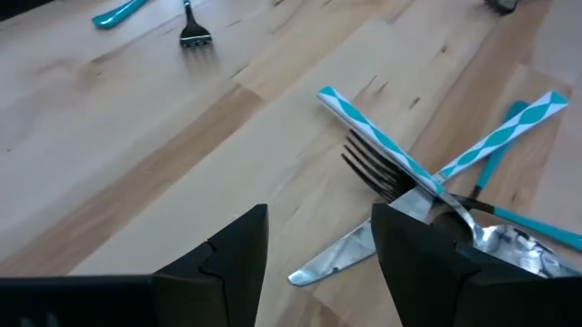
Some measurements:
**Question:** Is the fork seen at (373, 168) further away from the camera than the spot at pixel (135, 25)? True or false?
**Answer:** False

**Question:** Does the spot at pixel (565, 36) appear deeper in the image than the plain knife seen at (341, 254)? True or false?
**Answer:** True

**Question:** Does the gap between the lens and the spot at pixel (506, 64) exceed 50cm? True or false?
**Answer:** False

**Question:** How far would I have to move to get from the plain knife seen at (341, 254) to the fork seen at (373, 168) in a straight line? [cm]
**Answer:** 5.9

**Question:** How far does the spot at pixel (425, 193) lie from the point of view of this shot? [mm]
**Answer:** 172

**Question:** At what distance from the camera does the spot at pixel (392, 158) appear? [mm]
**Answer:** 178

